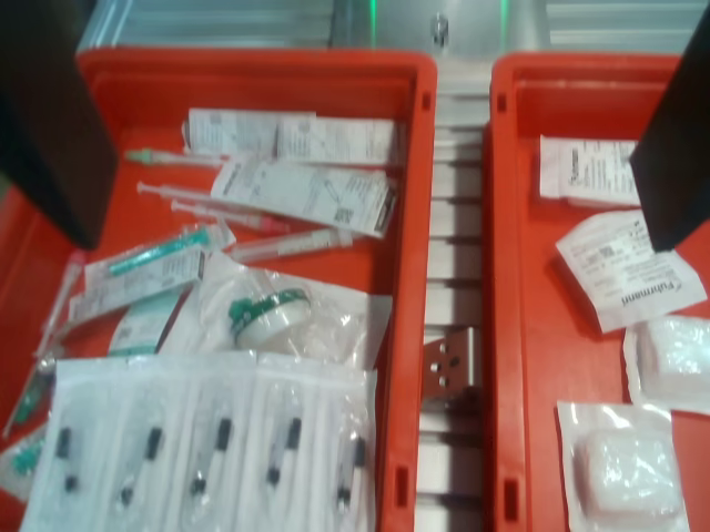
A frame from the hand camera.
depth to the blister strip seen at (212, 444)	38cm
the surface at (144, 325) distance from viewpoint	48cm
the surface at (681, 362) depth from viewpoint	43cm
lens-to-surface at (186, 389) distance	40cm
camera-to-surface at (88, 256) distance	54cm
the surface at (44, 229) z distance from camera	50cm
